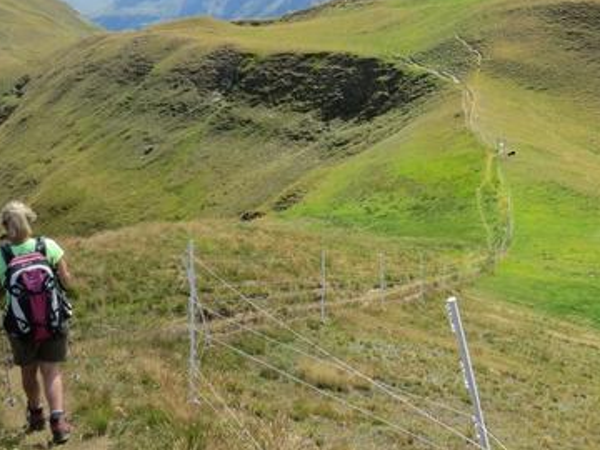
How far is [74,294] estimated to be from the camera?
18329 millimetres

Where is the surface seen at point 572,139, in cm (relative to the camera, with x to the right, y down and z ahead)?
(2152, -680, 5926)

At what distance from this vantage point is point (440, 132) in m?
56.6

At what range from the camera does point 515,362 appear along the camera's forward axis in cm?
2044

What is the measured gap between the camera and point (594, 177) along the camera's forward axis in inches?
1823

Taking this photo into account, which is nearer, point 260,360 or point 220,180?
point 260,360

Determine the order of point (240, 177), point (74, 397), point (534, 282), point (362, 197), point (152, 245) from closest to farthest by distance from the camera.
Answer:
point (74, 397), point (152, 245), point (534, 282), point (362, 197), point (240, 177)

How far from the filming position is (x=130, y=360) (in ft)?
42.2

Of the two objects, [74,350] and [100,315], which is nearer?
[74,350]

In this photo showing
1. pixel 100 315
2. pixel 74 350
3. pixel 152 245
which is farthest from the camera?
pixel 152 245

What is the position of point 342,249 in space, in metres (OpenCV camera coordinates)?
(1.66, 0.93, 29.81)

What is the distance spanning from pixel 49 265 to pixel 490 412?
10116 millimetres

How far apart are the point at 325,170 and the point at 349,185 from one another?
11.8 metres

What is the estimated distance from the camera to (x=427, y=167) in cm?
4866

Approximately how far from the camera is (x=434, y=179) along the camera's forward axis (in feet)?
152

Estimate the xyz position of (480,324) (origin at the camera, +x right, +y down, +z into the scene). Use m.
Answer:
(5.73, 3.14, 24.02)

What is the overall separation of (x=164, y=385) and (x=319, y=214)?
36.4 m

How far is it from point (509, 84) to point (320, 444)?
226ft

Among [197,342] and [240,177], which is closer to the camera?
[197,342]

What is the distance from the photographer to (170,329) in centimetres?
1607

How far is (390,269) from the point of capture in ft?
90.8

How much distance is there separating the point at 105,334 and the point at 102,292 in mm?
3337

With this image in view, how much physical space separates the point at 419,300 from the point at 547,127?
41.0m
